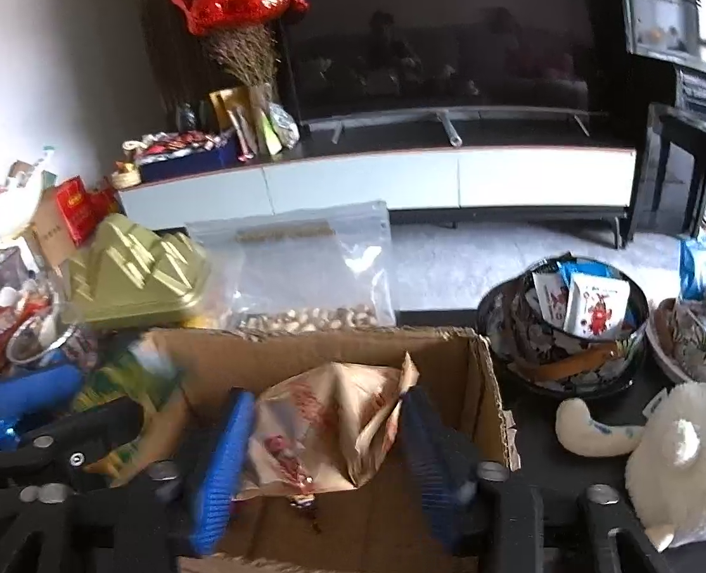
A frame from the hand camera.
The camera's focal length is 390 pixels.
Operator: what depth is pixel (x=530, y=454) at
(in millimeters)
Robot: 296 millimeters
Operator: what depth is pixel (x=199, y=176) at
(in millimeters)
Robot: 1261 millimeters
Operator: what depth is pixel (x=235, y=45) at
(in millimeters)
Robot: 1159 millimeters
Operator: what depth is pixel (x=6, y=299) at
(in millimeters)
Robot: 431 millimeters
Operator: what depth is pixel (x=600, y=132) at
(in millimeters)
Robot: 1179 millimeters
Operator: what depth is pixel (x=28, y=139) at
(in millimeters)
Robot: 1668 millimeters
